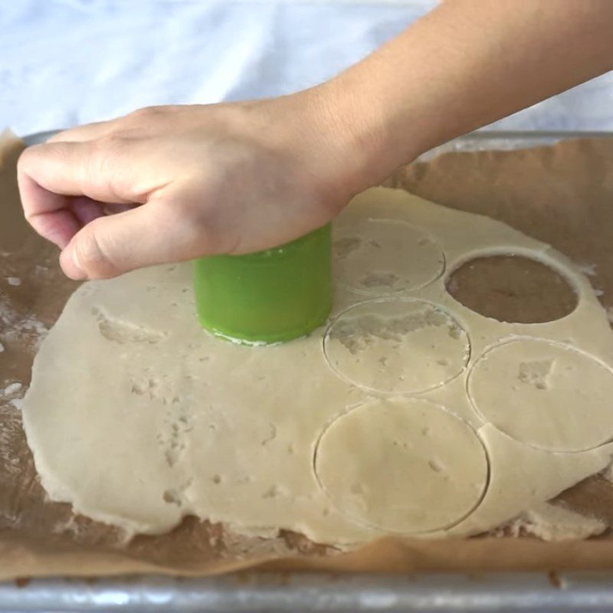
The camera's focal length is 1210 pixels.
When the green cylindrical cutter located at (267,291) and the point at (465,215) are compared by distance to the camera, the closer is the green cylindrical cutter located at (267,291).
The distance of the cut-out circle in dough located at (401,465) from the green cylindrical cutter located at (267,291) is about 4 in.
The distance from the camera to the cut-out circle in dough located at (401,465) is 21 in.
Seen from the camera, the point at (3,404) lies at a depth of 23 in.
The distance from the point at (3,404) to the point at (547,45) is 12 in.
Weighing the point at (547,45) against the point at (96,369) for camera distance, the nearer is the point at (547,45).
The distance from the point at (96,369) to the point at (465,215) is 9 in.
